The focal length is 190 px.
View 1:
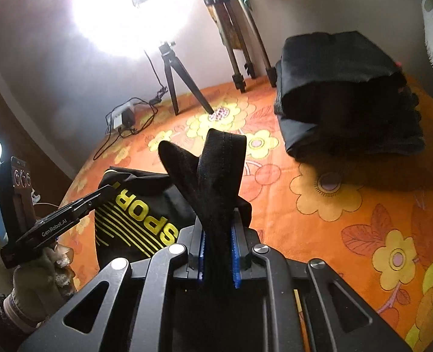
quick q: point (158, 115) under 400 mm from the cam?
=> nope
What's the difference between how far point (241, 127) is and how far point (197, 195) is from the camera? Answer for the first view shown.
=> 247 mm
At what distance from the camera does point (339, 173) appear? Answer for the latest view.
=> 211 mm
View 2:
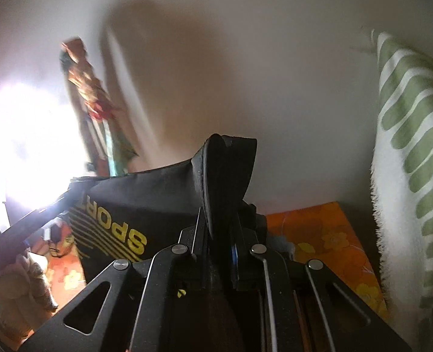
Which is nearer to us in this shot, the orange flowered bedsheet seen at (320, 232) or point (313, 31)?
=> point (313, 31)
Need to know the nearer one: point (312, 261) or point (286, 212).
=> point (312, 261)
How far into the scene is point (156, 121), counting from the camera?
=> 336 mm
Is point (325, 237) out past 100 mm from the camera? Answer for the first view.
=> yep
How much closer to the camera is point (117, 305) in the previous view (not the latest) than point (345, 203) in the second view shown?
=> 346 mm
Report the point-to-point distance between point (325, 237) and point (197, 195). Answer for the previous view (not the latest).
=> 159 mm
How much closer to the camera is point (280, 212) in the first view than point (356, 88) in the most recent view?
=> 37 mm
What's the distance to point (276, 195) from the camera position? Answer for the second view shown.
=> 399 mm
